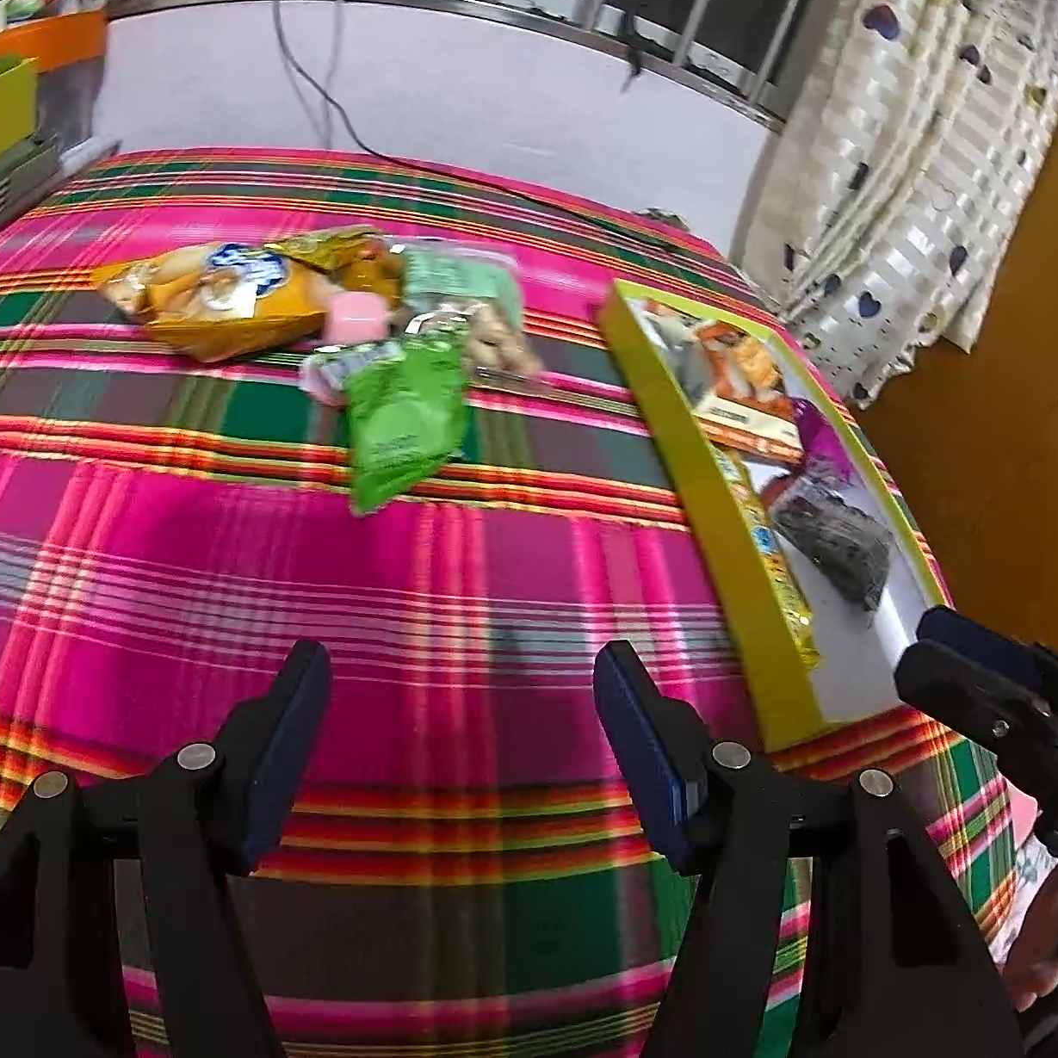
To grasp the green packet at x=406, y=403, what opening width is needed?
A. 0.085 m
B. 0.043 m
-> B
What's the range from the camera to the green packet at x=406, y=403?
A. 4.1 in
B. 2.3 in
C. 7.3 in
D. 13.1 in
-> C
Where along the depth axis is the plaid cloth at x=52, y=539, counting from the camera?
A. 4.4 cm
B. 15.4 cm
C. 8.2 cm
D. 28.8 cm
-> B
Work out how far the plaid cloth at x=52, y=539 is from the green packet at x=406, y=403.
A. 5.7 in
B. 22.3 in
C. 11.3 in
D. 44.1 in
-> A
